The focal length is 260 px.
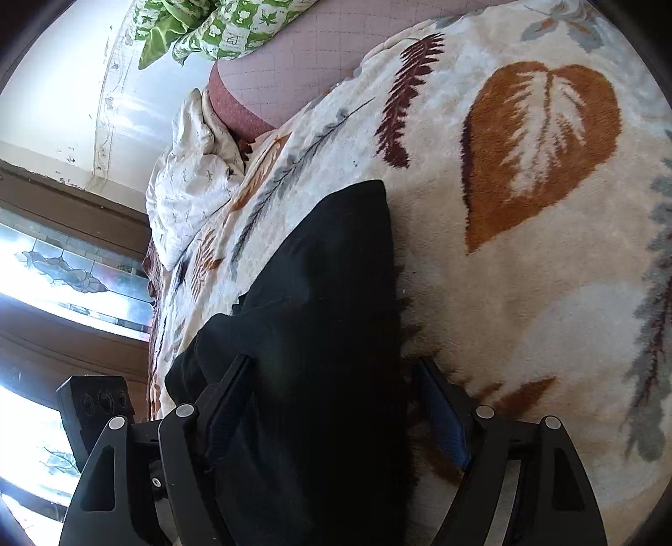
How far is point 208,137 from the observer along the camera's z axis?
1.345 feet

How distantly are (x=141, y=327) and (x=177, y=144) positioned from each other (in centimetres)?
87.5

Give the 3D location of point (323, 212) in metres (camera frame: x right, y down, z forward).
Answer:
(-0.005, -0.041, 0.133)

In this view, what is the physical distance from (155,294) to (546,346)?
0.945 meters

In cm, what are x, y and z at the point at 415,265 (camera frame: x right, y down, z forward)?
(4.4, -1.3, 13.1)

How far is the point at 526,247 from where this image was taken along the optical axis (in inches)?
3.58

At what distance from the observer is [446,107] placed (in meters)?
0.135

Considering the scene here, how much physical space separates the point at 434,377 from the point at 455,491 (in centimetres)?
5.7

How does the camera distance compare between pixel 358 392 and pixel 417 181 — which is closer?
pixel 358 392

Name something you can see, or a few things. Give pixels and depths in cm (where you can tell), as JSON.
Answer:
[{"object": "pants", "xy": [319, 336], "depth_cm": 9.9}, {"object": "crumpled white sheet", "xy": [193, 176], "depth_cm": 41.0}, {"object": "window", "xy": [63, 269]}]

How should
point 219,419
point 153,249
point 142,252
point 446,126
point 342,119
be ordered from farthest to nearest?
point 142,252 > point 153,249 > point 342,119 > point 446,126 > point 219,419

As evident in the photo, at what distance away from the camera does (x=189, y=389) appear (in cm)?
16.3

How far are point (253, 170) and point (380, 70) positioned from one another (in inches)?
9.54

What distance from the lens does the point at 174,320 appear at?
0.455m

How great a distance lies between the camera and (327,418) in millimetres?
89

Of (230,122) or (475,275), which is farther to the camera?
(230,122)

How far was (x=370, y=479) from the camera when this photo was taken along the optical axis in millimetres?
83

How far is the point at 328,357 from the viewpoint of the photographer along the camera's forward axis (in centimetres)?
9.6
